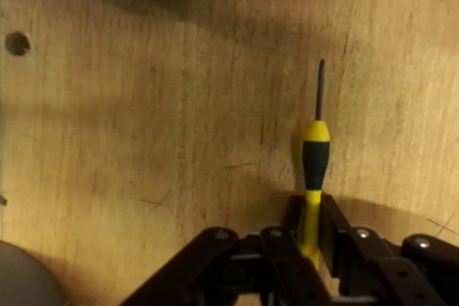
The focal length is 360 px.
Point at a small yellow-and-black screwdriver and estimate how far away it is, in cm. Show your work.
Location: (317, 136)
Endpoints: (302, 163), (327, 164)
Span in the image = sqrt((327 - 302)^2 + (164 - 163)^2) = 25 px
Actual span: about 1.1 cm
Distance = focal length * actual span / span in the image = 360 * 1.1 / 25 = 15.8 cm
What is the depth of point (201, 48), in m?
0.157
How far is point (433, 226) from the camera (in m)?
0.181
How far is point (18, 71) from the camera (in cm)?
15.4
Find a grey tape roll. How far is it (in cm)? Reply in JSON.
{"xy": [1, 305], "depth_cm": 13.7}
